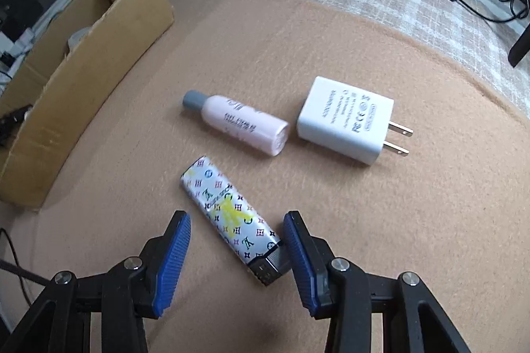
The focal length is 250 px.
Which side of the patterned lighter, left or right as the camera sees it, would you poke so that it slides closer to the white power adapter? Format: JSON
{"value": "left"}
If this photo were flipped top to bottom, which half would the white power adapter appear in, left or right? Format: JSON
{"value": "right"}
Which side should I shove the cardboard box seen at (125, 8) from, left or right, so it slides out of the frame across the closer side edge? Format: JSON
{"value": "right"}
